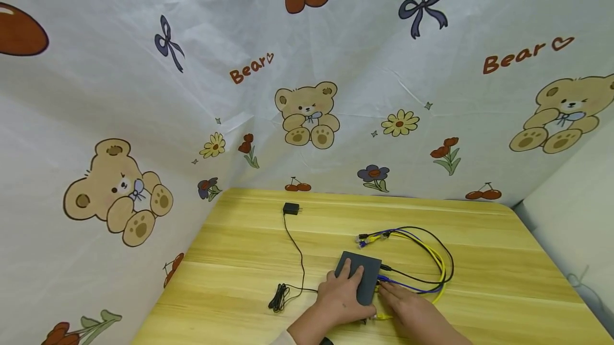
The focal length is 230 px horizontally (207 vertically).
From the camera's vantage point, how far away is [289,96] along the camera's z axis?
564 millimetres

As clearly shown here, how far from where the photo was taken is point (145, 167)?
477 mm

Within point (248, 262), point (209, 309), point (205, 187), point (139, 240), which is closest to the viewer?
point (139, 240)

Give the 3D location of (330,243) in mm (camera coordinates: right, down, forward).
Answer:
(78, 232, 660)

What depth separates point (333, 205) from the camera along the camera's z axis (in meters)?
0.766

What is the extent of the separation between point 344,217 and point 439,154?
13.86 inches

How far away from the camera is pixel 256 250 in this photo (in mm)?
648

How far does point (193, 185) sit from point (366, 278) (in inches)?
21.40

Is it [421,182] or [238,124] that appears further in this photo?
[421,182]

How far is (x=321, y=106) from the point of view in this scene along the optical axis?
1.984 ft

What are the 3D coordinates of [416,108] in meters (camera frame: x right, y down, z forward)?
(0.271, -0.172, 0.545)

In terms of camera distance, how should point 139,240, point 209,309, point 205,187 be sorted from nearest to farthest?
point 139,240 → point 209,309 → point 205,187

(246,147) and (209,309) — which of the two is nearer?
(209,309)

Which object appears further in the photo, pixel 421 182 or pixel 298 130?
pixel 421 182

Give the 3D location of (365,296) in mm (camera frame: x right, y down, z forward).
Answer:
(133, 301, 489)

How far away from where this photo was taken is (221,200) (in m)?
0.828

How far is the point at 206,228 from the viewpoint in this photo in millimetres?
723

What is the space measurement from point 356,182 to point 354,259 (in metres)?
0.285

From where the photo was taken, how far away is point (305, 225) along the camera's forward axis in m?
0.715

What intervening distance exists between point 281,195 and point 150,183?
1.451 feet

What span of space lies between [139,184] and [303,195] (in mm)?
509

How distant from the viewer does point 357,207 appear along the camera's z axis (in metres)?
0.750

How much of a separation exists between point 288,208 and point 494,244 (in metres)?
0.592
